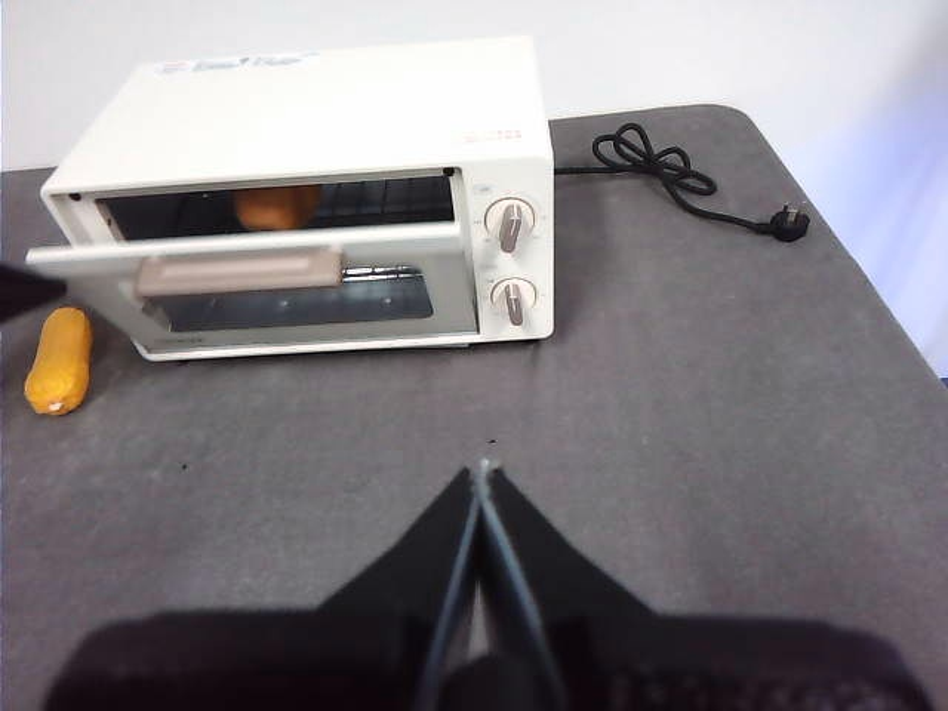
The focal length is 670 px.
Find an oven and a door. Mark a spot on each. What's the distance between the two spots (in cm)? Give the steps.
Oven: at (328, 104), depth ≈ 52.0 cm
Door: at (239, 273), depth ≈ 46.4 cm
Offset across the image ≈ 14.6 cm
Depth offset = 52.0 - 46.4 = 5.6 cm
Distance = √(offset across the image² + depth offset²) = √(14.6² + 5.6²) = 15.6 cm
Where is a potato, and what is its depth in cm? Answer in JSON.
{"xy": [274, 205], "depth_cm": 53.7}
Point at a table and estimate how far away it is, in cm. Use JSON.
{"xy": [711, 385], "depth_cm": 56.5}
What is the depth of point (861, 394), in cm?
54.8
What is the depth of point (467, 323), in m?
0.567
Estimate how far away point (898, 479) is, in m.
0.492
